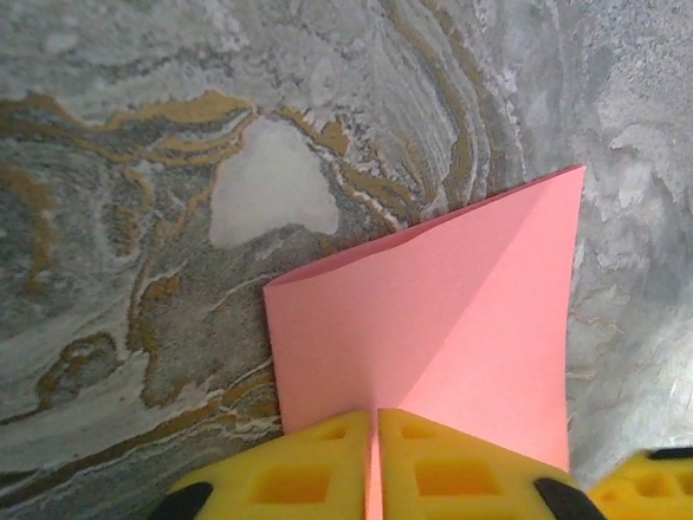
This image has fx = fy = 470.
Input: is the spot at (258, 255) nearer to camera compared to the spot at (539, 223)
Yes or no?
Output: yes
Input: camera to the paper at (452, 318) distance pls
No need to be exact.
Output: ~10 centimetres
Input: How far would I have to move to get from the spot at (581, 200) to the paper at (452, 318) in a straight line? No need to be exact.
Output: ~6 centimetres
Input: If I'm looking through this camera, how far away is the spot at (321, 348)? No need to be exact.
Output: ~8 centimetres
